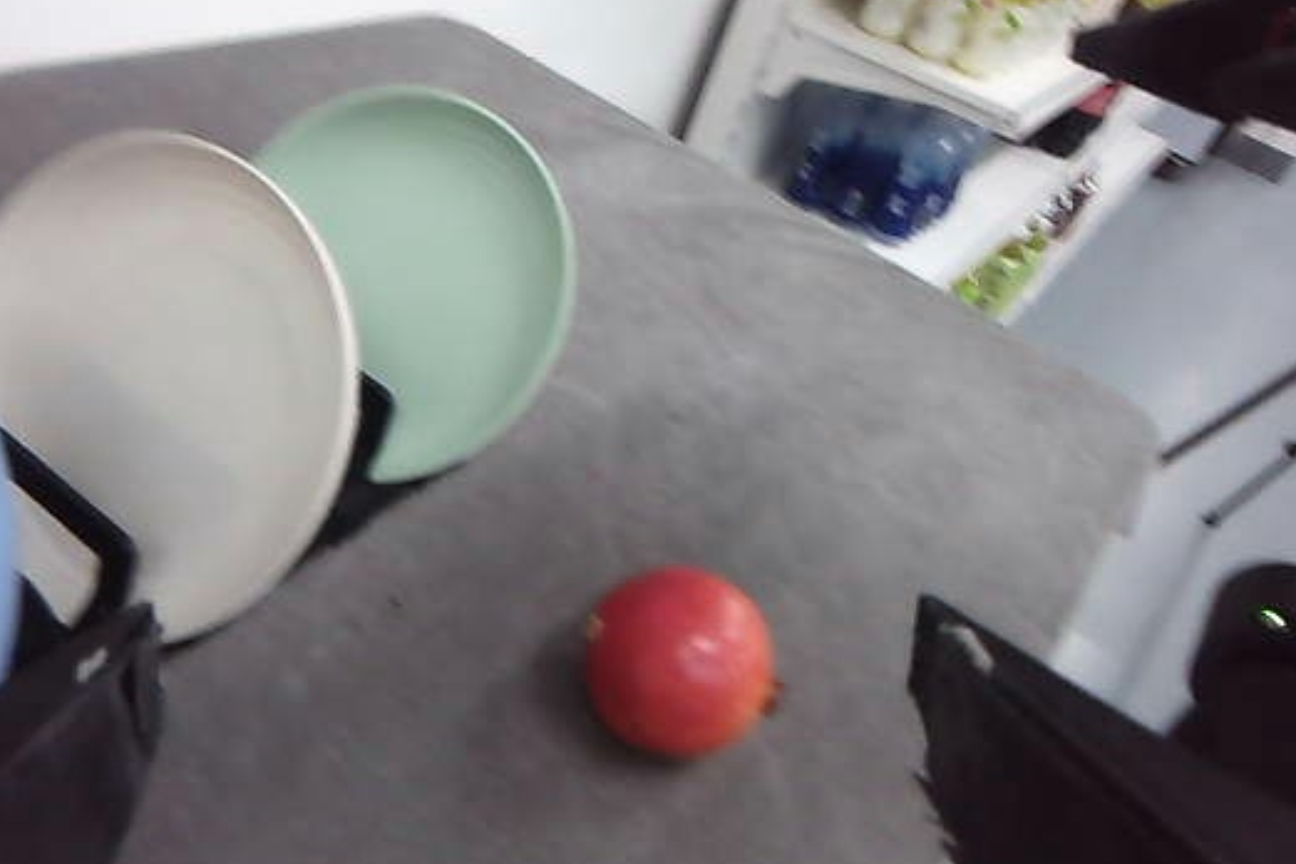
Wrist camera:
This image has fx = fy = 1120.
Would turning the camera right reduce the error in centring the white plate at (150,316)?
no
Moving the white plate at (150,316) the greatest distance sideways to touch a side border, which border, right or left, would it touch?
right
